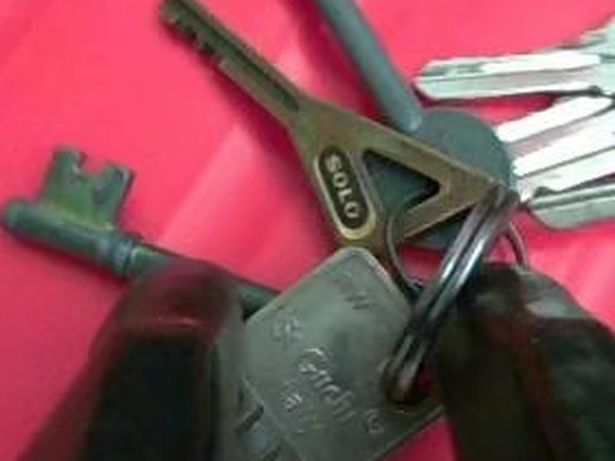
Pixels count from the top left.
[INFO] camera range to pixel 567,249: 114 millimeters.
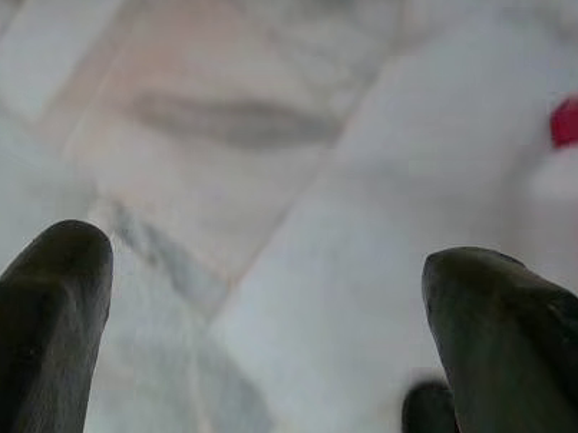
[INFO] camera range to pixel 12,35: 727 millimeters.
